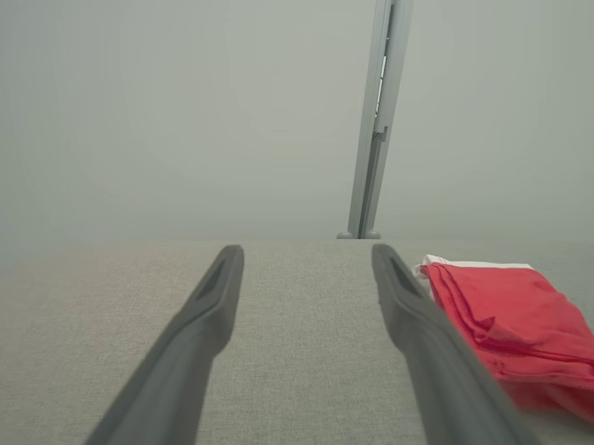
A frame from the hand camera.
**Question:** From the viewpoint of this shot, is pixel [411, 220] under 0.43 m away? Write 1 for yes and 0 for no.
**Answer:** 0

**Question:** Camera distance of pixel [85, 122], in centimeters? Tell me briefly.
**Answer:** Looking through the camera, pixel [85, 122] is about 68 cm away.

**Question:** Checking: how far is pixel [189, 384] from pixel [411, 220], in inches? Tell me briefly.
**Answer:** Pixel [411, 220] lies at a distance from pixel [189, 384] of about 33 in.

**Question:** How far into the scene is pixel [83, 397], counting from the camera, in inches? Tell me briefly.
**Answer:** Along the camera's viewing axis, pixel [83, 397] is 9 in out.

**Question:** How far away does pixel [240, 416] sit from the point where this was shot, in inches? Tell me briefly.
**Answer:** In this image, the depth of pixel [240, 416] is roughly 9 in.

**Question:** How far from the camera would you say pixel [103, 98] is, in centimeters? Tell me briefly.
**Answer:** The distance between the lens and pixel [103, 98] is 66 cm.

